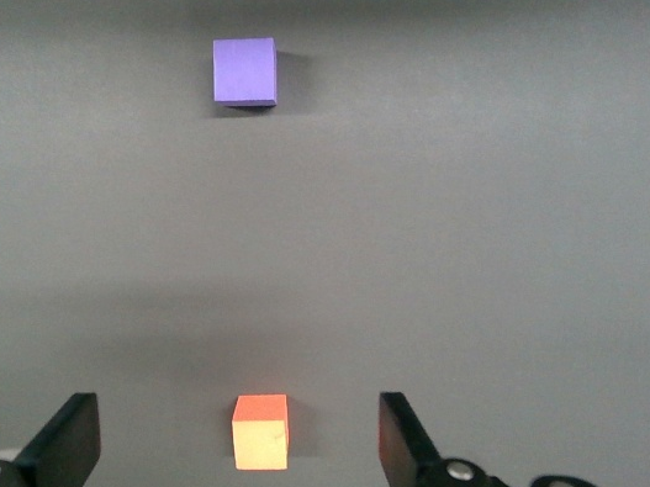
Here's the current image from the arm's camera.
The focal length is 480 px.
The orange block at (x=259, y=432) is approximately 6.5 cm in width.
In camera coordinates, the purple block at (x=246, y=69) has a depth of 48.3 cm.
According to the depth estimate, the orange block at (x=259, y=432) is 54.5 cm from the camera.
